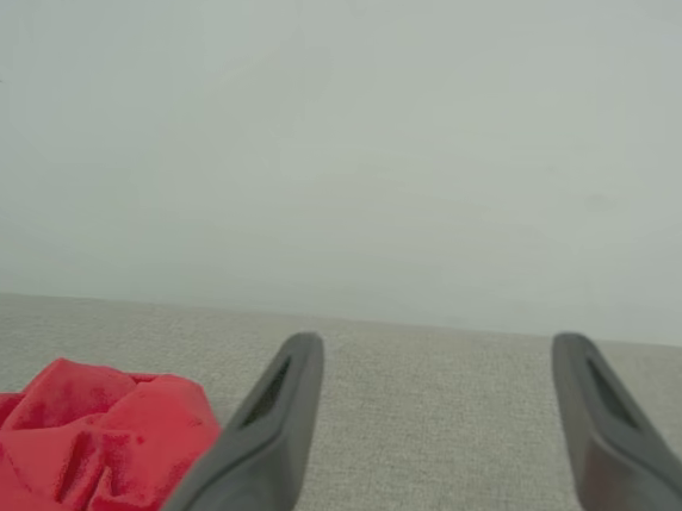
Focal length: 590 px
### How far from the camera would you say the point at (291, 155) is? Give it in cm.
65.1 cm

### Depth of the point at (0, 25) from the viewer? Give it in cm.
68.3 cm

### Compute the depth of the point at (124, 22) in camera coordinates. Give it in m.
0.647 m

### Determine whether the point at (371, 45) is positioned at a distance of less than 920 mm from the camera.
yes

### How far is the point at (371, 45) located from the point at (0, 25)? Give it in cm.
39.8 cm

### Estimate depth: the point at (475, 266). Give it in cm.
64.2 cm

